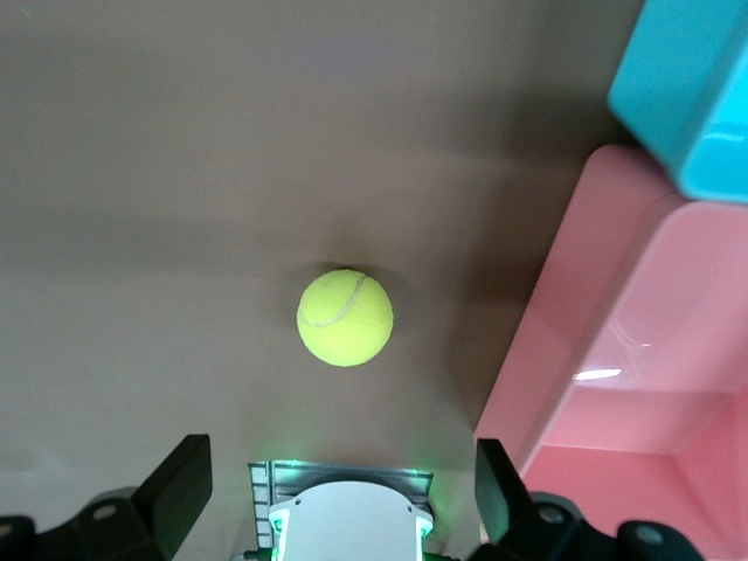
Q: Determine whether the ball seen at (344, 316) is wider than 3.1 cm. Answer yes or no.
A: yes
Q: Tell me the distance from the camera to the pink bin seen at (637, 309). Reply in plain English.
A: I'd say 34.9 cm.
